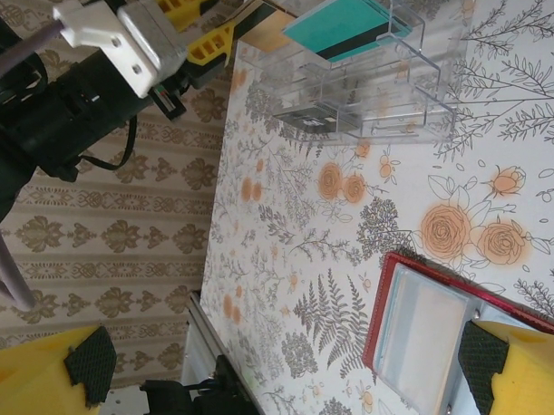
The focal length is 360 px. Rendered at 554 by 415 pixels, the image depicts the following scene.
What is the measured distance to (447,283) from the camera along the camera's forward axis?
0.800 feet

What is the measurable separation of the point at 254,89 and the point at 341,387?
17.31 inches

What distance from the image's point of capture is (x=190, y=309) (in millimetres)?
790

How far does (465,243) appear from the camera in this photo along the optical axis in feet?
0.786

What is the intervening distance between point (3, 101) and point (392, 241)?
12.74 inches

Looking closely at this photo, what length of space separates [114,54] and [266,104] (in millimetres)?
310

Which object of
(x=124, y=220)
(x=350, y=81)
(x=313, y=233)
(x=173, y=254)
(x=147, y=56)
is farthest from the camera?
(x=173, y=254)

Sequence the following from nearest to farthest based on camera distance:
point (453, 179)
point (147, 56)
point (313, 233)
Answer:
point (147, 56) → point (453, 179) → point (313, 233)

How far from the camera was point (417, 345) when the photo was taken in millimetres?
256

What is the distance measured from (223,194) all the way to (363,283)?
388 mm

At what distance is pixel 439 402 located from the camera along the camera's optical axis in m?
0.238

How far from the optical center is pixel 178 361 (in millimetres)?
821

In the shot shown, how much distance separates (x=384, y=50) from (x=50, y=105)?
11.20 inches

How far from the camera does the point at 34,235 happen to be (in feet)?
2.069

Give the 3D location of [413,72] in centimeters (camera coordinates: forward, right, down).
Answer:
(28.7, 11.3, -11.2)

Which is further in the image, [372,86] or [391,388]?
[372,86]

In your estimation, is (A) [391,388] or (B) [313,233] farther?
(B) [313,233]

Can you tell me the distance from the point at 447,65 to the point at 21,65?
31.3 centimetres

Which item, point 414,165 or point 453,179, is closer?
point 453,179

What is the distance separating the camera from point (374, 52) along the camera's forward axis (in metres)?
0.328

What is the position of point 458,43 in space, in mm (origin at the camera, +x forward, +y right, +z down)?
(253, 133, -120)

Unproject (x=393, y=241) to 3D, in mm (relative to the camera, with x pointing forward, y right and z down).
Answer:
(296, 98, 29)

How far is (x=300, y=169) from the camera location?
1.418 ft
